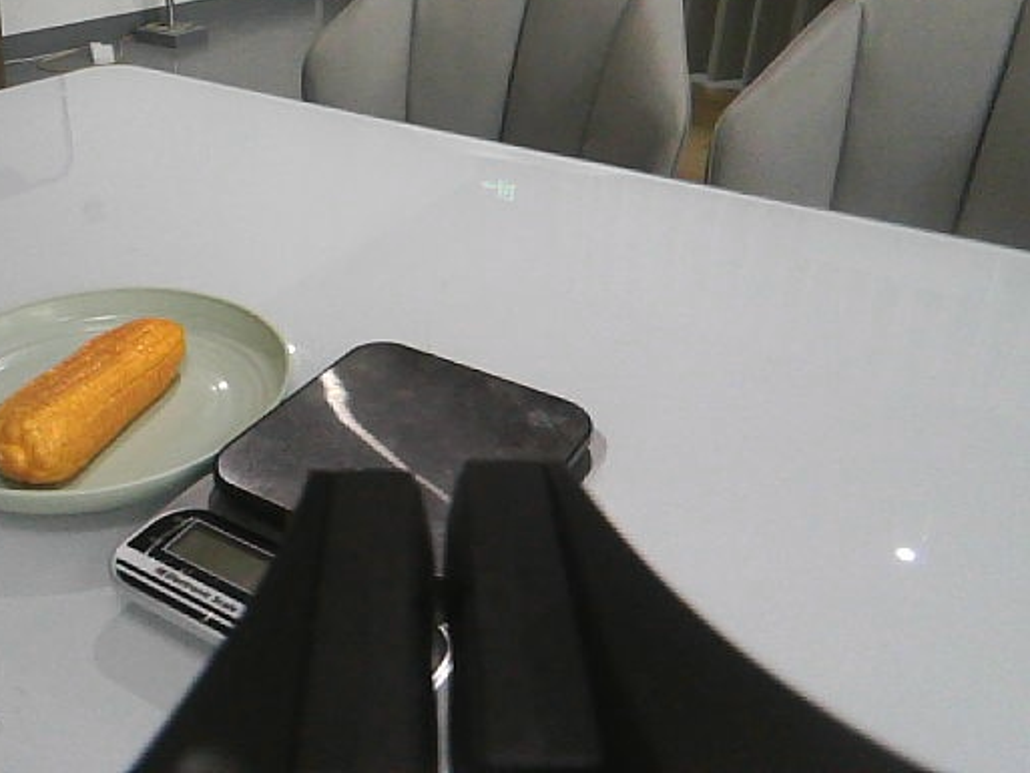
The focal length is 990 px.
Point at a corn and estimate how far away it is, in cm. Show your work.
Position in the image: (57, 422)
Opposite edges: (62, 362), (116, 434)
Apparent size = √((116 − 62)² + (434 − 362)²) = 90 px
Actual size ≈ 4.4 cm
Depth = focal length × actual size / apparent size = 990 × 4.4 / 90 = 48.4 cm
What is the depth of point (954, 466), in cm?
51.6
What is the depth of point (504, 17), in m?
1.256
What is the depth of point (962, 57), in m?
1.030
